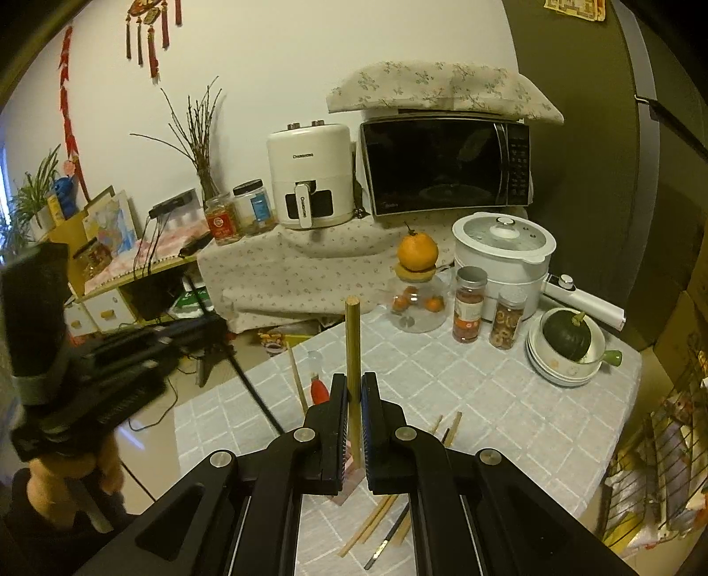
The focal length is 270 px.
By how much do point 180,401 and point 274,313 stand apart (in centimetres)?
51.7

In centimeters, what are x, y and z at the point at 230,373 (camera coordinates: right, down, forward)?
(-46.3, 22.8, 92.0)

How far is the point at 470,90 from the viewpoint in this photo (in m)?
0.440

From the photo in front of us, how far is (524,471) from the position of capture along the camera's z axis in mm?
301

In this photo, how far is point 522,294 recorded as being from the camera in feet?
1.447

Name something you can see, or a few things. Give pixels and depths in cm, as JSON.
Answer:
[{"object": "orange", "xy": [417, 251], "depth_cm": 49.6}, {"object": "dark green squash", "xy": [567, 335], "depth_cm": 36.4}, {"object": "red spoon", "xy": [320, 389], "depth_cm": 29.8}, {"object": "air fryer", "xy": [310, 175], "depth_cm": 64.5}, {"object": "white rice cooker", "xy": [502, 257], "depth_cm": 44.0}, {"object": "microwave", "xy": [447, 164], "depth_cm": 57.3}]

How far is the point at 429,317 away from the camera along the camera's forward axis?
1.881 ft

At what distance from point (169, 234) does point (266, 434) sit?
922 millimetres

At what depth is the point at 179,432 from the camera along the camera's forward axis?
0.439m

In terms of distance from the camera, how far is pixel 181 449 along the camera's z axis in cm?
40.7

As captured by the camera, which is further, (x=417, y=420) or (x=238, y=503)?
(x=417, y=420)

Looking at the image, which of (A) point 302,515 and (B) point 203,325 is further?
(A) point 302,515

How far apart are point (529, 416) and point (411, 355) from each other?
0.259 metres

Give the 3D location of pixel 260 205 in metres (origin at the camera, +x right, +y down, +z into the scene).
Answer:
(-0.278, -0.310, 0.719)

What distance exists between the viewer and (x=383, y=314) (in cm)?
64.0

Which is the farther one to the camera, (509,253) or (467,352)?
(467,352)

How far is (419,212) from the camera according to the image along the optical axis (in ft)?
2.278

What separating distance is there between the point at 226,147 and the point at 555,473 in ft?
4.183
